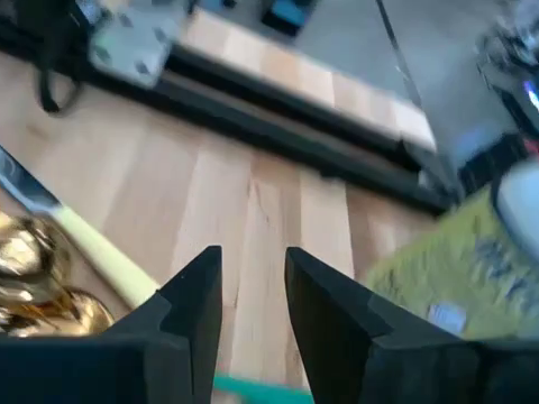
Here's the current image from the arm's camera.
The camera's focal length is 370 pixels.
Prompt: To set a cup down right next to the shiny utensil at <127, 278>, which side of the image should it go on, right or left?
A: left
B: right
Response: A: left

Prompt: If a marble started at the shiny utensil at <127, 278> and rolled straight toward the left edge of the photo, would it cross the photo's centre line?
A: yes
B: no
Response: B: no

